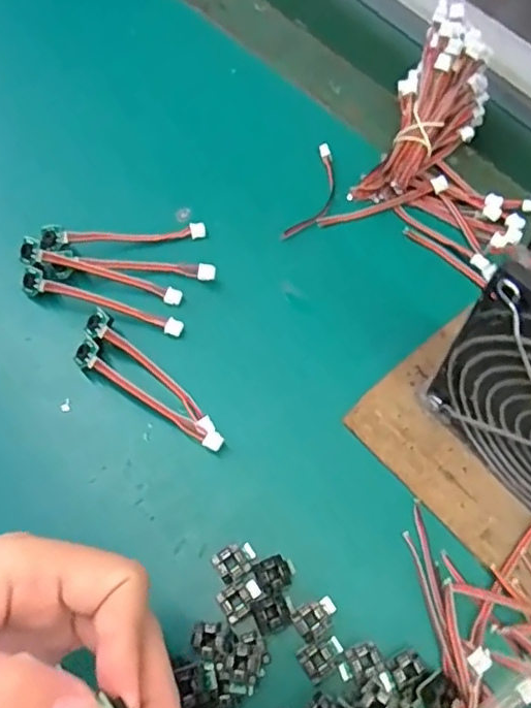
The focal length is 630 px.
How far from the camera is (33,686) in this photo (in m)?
0.164

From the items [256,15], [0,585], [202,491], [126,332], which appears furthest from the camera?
[256,15]

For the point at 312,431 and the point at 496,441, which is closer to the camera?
the point at 496,441

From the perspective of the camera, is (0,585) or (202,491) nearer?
(0,585)

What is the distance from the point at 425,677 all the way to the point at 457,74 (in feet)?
0.997

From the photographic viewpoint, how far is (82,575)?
0.190 meters

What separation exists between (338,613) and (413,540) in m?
0.047

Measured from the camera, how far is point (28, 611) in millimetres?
189

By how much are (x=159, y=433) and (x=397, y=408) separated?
11.8cm

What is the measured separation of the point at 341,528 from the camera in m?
0.284

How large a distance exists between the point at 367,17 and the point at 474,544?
1.290 feet

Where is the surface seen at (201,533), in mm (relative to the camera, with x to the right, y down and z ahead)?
(-29, 82, 285)

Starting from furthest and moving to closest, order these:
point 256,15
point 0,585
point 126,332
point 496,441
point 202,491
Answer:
point 256,15 > point 126,332 > point 202,491 > point 496,441 > point 0,585

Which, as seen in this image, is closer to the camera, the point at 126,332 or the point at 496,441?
the point at 496,441

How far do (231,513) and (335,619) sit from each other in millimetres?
65

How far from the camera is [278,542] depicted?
0.283m

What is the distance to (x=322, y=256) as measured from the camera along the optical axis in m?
0.349

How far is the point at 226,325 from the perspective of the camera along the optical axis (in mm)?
333

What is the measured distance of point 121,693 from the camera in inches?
7.01

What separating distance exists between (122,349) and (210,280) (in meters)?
0.061

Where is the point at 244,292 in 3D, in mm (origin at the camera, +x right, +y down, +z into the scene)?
(-11, -33, 341)

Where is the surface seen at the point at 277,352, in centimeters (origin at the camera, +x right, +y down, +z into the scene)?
(0.6, -0.1, 32.6)

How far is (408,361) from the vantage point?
12.45 inches
